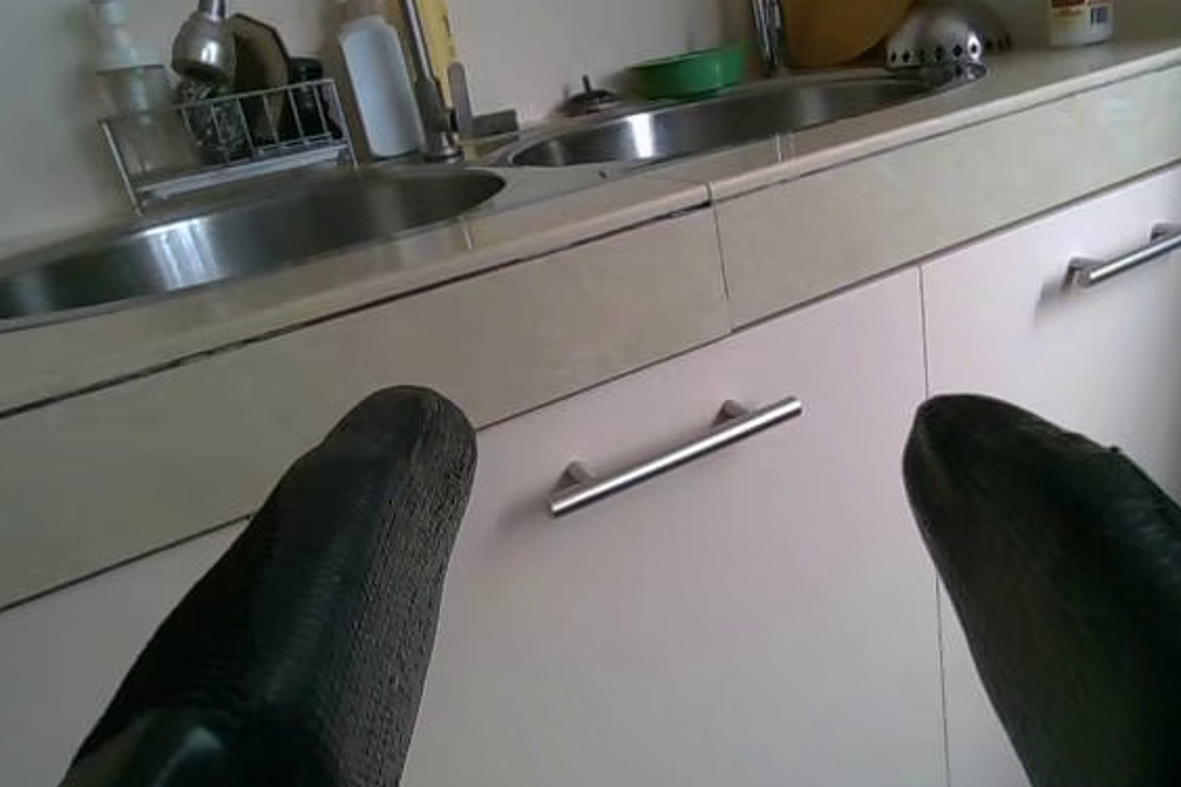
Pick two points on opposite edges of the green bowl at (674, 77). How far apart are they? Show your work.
True size ≈ 12.1 cm
Edges: (636, 85), (745, 65)
Size in pixels = sqrt((745 - 636)^2 + (85 - 65)^2) = 111 px
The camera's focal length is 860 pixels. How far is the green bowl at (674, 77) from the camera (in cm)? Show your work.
Distance = focal length * true size / size in pixels = 860 * 12.1 / 111 = 93.7 cm
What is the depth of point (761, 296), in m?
0.43
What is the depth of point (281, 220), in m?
0.75
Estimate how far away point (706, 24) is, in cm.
102.1
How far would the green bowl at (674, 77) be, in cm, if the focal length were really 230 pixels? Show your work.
Distance = focal length * true size / size in pixels = 230 * 12.1 / 111 = 25.1 cm
